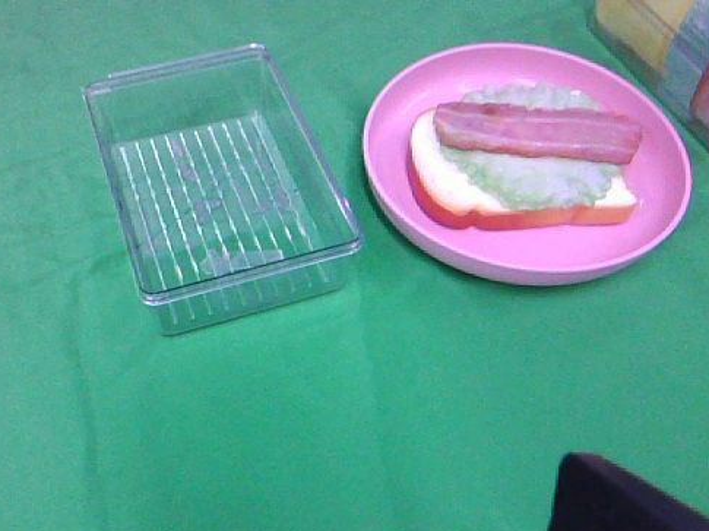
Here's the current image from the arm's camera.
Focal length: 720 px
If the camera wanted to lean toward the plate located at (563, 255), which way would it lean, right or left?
right

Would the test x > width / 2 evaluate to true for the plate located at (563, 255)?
yes

